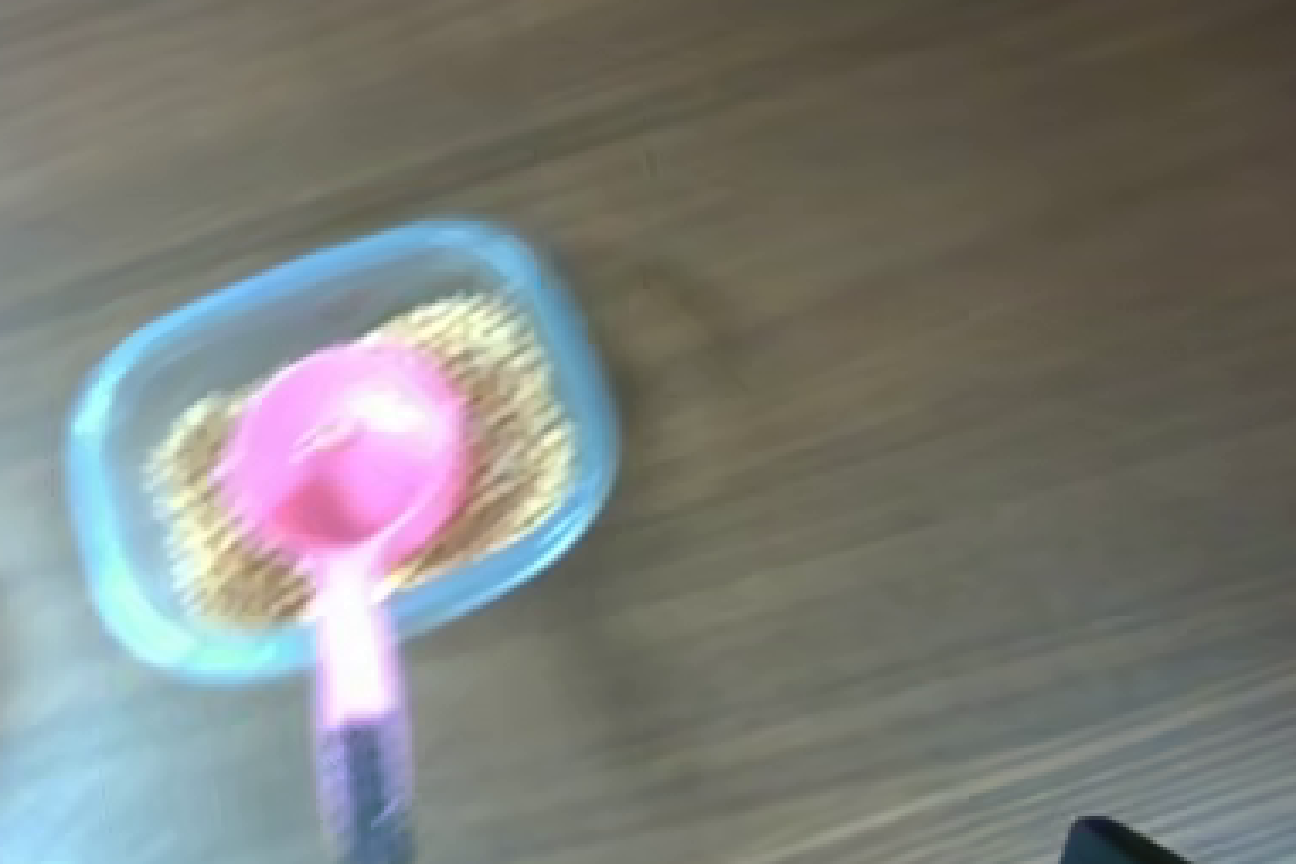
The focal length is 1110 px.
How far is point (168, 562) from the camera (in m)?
0.36
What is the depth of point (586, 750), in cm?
37.8
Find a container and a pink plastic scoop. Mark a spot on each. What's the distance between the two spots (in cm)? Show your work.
Container: at (341, 290), depth ~ 35.6 cm
Pink plastic scoop: at (341, 471), depth ~ 36.1 cm
Offset across the image ~ 5.8 cm
Depth offset = 36.1 - 35.6 = 0.5 cm
Distance = sqrt(offset across the image**2 + depth offset**2) = sqrt(5.8**2 + 0.5**2) = 5.8 cm
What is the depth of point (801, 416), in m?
0.39
